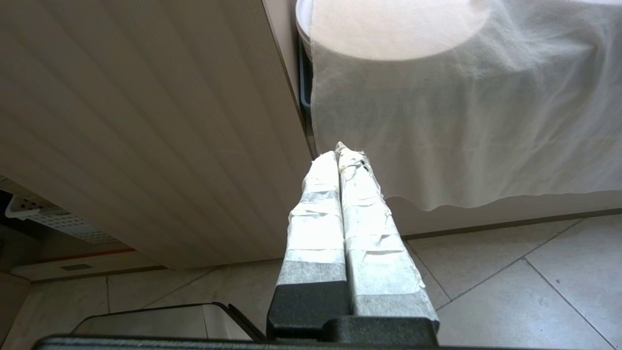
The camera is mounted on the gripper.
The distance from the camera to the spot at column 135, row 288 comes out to seventy-seven centimetres.
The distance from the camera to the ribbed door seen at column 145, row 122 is thirty-three centimetres.
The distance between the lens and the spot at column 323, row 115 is thirty-six centimetres.
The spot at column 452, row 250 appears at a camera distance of sixty-six centimetres.
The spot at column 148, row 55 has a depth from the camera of twenty-six centimetres.
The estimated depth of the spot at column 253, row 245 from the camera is sixty-two centimetres.
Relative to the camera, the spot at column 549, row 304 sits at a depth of fifty-seven centimetres.
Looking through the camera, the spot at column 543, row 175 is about forty-six centimetres away.
